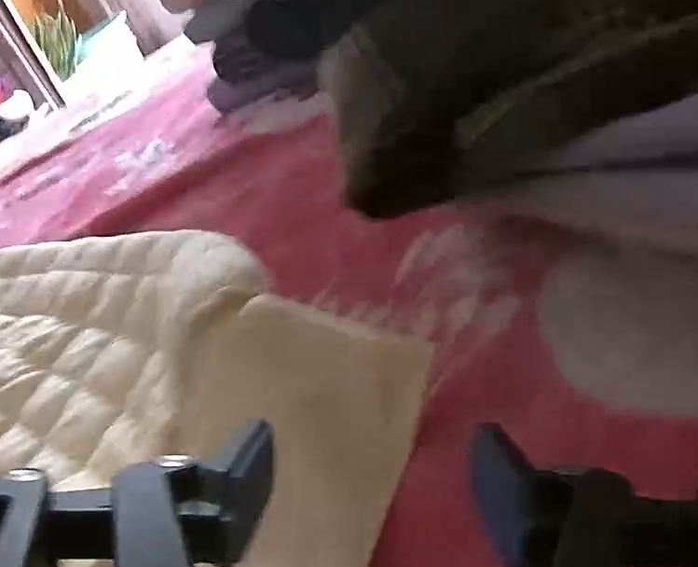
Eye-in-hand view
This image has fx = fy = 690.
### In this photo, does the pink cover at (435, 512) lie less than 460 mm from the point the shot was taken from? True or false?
true

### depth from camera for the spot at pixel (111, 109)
approximately 833 mm

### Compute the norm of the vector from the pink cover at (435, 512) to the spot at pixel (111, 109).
approximately 782 mm

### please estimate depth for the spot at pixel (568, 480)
approximately 94 mm

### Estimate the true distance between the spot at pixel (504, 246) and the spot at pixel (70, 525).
approximately 205 mm

